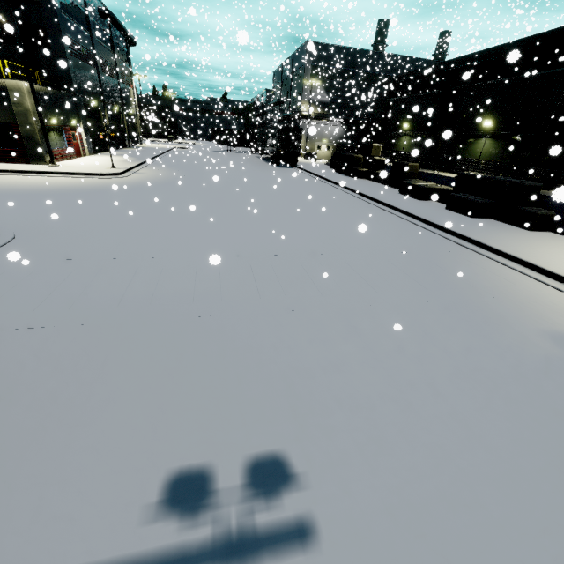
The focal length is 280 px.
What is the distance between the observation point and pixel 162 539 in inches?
96.0

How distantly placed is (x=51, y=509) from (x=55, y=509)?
1.6 inches

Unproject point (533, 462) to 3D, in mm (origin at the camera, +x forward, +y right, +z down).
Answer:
(3277, 2924, 2094)

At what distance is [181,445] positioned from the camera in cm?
316

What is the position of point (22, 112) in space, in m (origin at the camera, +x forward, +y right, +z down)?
(18.34, -16.88, -11.03)

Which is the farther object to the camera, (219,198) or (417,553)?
(219,198)

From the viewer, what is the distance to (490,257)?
9.38m

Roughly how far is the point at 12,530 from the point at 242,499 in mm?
1954

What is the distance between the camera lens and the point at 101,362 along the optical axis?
164 inches

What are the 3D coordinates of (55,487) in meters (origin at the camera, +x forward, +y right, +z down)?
(2.73, -2.20, 1.99)

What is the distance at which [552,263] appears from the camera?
8.59 m

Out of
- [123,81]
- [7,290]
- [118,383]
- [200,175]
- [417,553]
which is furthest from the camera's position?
[123,81]

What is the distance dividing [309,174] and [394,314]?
23372mm

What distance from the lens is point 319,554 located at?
95.2 inches

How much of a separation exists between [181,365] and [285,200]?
42.5 feet

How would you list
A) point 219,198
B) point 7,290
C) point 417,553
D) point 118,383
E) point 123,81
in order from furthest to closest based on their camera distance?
point 123,81
point 219,198
point 7,290
point 118,383
point 417,553

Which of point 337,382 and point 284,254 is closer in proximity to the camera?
point 337,382

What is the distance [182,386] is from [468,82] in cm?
3552

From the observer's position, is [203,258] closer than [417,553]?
No

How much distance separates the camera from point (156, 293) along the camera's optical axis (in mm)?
6031

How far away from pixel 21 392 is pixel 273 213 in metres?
10.7

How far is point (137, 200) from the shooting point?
13375 millimetres

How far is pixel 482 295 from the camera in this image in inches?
275
